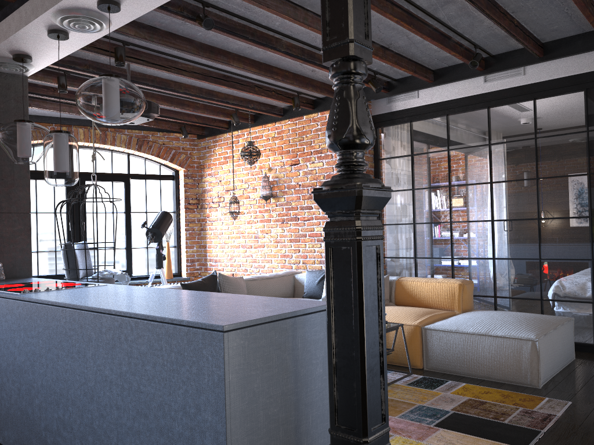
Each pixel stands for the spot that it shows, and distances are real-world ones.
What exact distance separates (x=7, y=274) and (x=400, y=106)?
4.14 meters

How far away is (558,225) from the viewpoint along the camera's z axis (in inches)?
184

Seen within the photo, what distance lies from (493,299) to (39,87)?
5053 mm

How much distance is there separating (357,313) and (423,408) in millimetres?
1895

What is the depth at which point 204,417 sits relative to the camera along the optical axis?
1673mm

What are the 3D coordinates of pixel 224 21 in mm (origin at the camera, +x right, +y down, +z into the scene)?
(-532, -1494, 3761)

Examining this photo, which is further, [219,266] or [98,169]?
[98,169]

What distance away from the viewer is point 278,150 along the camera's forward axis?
6655 mm

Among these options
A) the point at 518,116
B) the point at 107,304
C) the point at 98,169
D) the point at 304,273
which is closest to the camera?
the point at 107,304

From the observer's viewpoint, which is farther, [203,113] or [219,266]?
[219,266]

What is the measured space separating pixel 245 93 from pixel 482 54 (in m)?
2.55

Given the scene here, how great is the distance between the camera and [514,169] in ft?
16.1

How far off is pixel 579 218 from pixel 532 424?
2.36m

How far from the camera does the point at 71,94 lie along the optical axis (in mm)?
5519

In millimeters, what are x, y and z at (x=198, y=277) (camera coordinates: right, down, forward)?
(-1466, 767, 7668)

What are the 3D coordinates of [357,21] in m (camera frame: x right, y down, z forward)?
(0.20, -0.67, 1.68)

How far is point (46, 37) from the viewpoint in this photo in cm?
326

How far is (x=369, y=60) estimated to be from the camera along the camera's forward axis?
1707 mm

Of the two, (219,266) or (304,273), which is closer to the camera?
(304,273)

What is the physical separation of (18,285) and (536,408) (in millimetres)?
3322

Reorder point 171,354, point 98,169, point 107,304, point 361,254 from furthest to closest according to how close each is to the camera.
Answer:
1. point 98,169
2. point 107,304
3. point 171,354
4. point 361,254

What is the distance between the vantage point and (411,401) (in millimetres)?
3329

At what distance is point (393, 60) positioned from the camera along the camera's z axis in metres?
4.57
